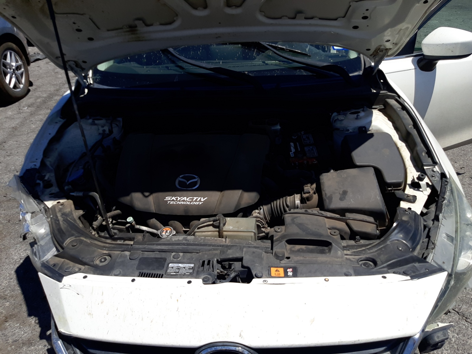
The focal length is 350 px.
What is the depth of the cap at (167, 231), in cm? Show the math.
Opposite edges: (158, 236), (173, 228)
True span ≈ 5.2 cm
Span in the image = √((173 - 158)² + (236 - 228)²) = 17 px
Distance from the camera = focal length × true span / span in the image = 350 × 5.2 / 17 = 107.1 cm
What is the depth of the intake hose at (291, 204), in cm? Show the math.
Opposite edges: (258, 212), (317, 194)
True span ≈ 21.2 cm
Span in the image = √((317 - 258)² + (212 - 194)²) = 62 px
Distance from the camera = focal length × true span / span in the image = 350 × 21.2 / 62 = 119.7 cm
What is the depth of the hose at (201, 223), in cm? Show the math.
Opposite edges: (186, 233), (222, 234)
True span ≈ 11.4 cm
Span in the image = √((222 - 186)² + (234 - 233)²) = 36 px
Distance from the camera = focal length × true span / span in the image = 350 × 11.4 / 36 = 110.8 cm
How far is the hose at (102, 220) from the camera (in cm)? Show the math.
Opposite edges: (92, 226), (120, 211)
True span ≈ 11.1 cm
Span in the image = √((120 - 92)² + (226 - 211)²) = 32 px
Distance from the camera = focal length × true span / span in the image = 350 × 11.1 / 32 = 121.4 cm
